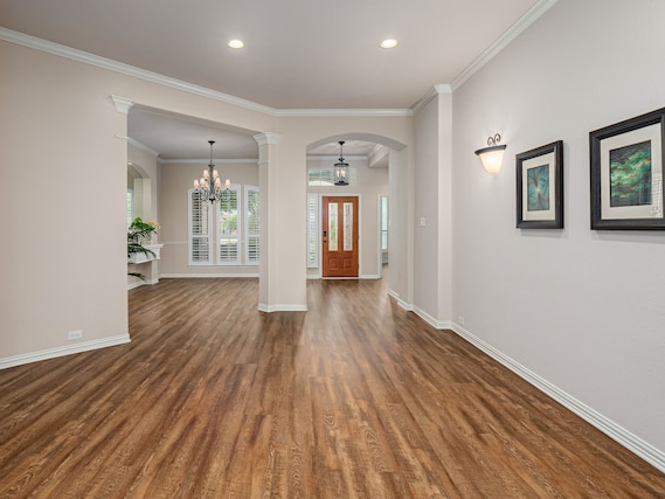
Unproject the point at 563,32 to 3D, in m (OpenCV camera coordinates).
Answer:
(1.61, -1.51, 2.79)

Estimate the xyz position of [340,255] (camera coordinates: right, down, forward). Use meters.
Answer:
(0.21, 0.15, 10.19)

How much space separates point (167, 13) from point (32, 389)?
10.2 feet

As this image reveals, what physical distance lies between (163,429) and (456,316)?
337 centimetres

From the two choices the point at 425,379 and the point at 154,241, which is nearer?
the point at 425,379

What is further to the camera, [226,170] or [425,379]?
[226,170]

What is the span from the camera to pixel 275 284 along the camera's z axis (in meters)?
6.01

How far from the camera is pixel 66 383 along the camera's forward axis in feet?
10.5

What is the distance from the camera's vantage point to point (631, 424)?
2.20 meters

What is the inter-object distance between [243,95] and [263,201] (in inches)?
58.2

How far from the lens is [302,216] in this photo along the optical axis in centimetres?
602

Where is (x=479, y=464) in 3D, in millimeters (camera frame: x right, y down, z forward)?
(758, 1106, 2074)

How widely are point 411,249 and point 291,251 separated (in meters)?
1.79

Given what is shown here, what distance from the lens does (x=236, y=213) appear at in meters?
10.1

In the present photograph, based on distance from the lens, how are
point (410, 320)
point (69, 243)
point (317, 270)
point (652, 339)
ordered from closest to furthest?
point (652, 339), point (69, 243), point (410, 320), point (317, 270)

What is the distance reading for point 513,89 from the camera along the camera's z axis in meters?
3.47

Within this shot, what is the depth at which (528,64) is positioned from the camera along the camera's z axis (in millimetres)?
3240

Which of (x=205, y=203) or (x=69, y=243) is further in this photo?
(x=205, y=203)

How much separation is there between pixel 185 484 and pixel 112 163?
11.4 feet

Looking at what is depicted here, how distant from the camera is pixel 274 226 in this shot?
598 centimetres

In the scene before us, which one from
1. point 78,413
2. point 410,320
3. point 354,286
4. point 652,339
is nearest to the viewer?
point 652,339

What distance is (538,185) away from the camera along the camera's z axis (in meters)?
3.12

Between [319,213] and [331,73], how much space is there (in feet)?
19.1
